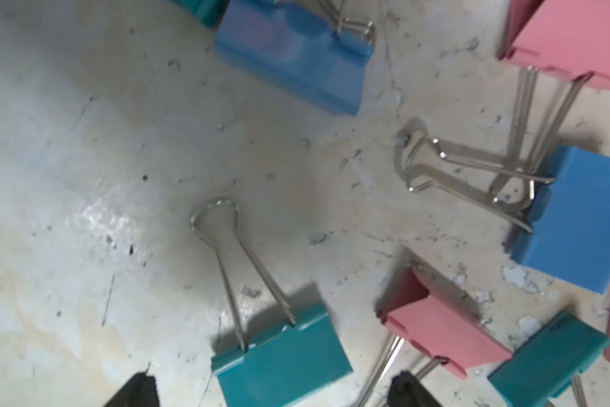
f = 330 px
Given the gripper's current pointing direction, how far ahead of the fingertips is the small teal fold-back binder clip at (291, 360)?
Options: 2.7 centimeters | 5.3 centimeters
2.7 centimeters
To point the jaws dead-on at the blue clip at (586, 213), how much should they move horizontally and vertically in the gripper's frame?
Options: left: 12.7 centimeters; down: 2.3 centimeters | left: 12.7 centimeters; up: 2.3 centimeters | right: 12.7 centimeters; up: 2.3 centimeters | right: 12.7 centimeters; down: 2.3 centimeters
right: 12.7 centimeters; up: 2.3 centimeters
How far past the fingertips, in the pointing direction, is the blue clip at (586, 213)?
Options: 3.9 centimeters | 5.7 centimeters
5.7 centimeters
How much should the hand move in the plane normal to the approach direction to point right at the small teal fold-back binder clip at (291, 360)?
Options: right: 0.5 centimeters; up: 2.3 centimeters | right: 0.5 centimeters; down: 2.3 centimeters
right: 0.5 centimeters; down: 2.3 centimeters
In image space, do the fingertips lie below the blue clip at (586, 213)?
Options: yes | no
yes
